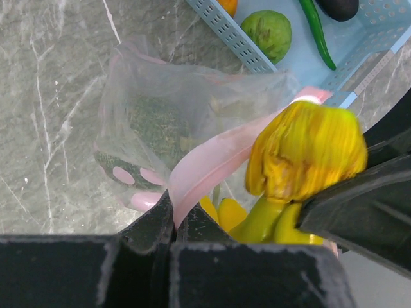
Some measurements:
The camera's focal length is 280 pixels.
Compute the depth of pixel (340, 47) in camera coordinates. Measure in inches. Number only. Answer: 18.2
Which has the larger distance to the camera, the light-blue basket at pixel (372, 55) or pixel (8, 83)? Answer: light-blue basket at pixel (372, 55)
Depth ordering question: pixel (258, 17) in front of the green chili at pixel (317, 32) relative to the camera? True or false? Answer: True.
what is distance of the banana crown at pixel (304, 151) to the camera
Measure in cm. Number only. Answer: 11.4
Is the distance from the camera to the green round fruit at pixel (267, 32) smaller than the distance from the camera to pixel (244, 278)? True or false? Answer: False.
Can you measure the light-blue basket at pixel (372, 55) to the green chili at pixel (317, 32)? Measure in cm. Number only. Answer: 8.6
